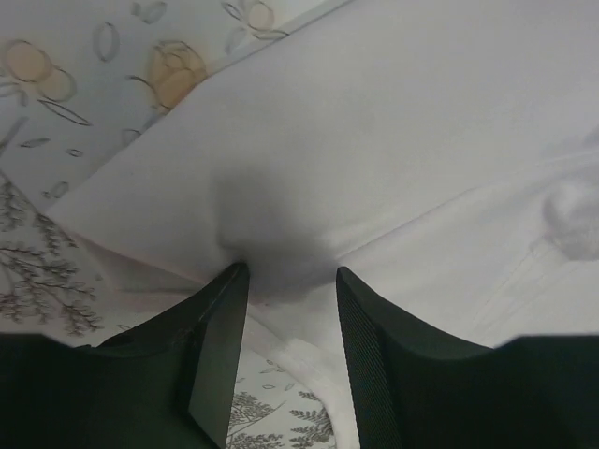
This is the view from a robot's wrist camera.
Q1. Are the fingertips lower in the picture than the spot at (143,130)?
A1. Yes

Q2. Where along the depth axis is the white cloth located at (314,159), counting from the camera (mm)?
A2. Approximately 133 mm

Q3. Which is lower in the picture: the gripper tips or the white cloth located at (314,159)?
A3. The gripper tips

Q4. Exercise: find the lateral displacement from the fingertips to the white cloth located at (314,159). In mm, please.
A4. Right 9 mm

